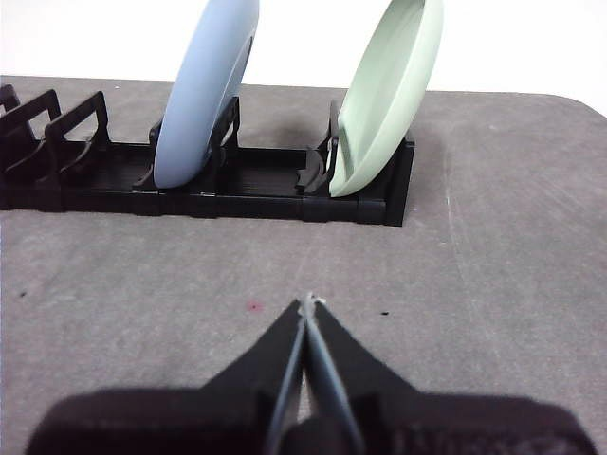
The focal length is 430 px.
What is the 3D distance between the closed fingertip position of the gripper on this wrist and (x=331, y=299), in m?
0.174

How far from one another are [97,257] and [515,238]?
1.136 feet

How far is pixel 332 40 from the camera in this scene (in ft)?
2.232

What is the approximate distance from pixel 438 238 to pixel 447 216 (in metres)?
0.038

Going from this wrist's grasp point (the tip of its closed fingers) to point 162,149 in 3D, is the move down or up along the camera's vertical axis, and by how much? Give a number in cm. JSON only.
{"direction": "up", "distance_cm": 8.3}

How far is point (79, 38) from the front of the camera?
689 mm

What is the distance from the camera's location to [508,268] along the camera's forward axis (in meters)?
0.339

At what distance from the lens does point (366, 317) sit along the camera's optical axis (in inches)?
11.49

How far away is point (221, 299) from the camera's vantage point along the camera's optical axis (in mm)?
301

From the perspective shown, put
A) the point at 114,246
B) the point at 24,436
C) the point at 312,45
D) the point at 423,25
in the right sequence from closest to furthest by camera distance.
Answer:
the point at 24,436 < the point at 423,25 < the point at 114,246 < the point at 312,45

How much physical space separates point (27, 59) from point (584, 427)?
34.38 inches

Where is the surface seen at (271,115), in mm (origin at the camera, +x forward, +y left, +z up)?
(605, 56, 157)

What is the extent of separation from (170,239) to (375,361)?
29.5 cm

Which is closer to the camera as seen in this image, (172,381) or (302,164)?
(172,381)

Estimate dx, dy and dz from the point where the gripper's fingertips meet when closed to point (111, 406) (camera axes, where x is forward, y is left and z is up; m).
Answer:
(-0.079, 0.025, 0.003)

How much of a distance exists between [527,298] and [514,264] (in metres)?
0.038

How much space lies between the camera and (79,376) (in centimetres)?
24.4

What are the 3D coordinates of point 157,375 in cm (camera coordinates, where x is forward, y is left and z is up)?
(24.8, 8.8, -8.6)

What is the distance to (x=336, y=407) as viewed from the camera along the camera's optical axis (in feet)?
0.275

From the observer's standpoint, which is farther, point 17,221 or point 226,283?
point 17,221

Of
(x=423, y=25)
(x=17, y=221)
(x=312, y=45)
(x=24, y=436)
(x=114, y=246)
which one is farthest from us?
(x=312, y=45)

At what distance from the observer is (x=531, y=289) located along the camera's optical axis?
320 millimetres

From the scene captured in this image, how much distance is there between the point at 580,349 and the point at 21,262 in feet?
1.304

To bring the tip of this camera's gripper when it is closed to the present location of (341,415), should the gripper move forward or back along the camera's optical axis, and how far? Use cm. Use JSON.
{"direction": "back", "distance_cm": 5.4}

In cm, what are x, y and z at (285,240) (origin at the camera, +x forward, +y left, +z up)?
(36.2, 2.1, -1.2)

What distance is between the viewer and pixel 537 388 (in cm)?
25.1

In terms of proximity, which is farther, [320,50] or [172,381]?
[320,50]
